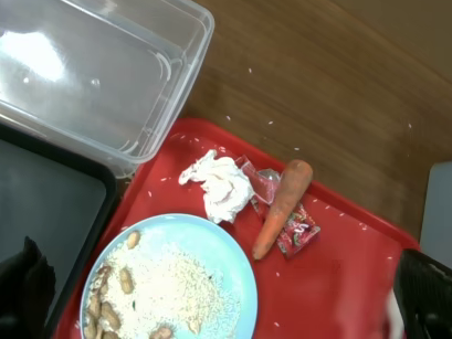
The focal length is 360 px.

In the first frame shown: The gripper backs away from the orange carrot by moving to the left.
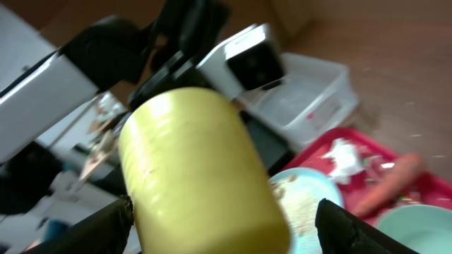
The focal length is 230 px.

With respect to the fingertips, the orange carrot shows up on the right side of the frame.
